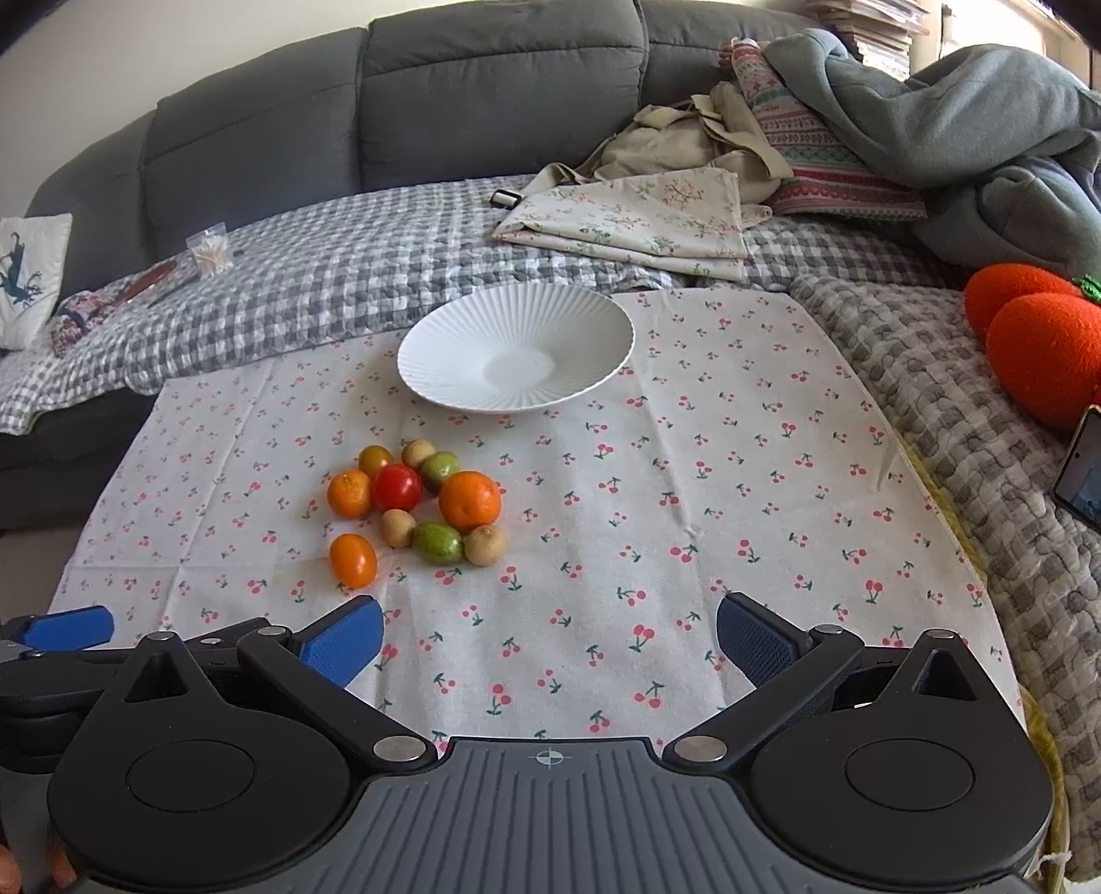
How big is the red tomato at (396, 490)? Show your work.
True span ≈ 3.3 cm
Edges: (396, 463), (397, 508)
Span in the image = sqrt((397 - 396)^2 + (508 - 463)^2) = 45 px
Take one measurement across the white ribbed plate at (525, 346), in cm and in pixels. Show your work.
True span ≈ 21.5 cm
Edges: (398, 365), (633, 330)
Span in the image = sqrt((633 - 398)^2 + (365 - 330)^2) = 238 px
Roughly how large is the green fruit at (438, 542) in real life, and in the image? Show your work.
True span ≈ 2.8 cm
Edges: (438, 522), (438, 564)
Span in the image = 564 - 522 = 42 px
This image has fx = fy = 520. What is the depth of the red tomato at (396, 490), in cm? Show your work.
Depth = focal length * true span / span in the image = 520 * 3.3 / 45 = 38.1 cm
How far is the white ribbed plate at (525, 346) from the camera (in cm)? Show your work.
Depth = focal length * true span / span in the image = 520 * 21.5 / 238 = 47.0 cm
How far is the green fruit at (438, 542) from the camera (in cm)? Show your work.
Depth = focal length * true span / span in the image = 520 * 2.8 / 42 = 34.7 cm
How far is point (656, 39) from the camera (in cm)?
76.4
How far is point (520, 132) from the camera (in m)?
0.822
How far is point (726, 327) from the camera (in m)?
0.496
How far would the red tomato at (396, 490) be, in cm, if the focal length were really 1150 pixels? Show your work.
Depth = focal length * true span / span in the image = 1150 * 3.3 / 45 = 84.3 cm
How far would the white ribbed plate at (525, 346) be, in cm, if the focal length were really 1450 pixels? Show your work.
Depth = focal length * true span / span in the image = 1450 * 21.5 / 238 = 131.0 cm
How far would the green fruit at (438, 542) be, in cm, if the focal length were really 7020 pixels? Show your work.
Depth = focal length * true span / span in the image = 7020 * 2.8 / 42 = 468.0 cm
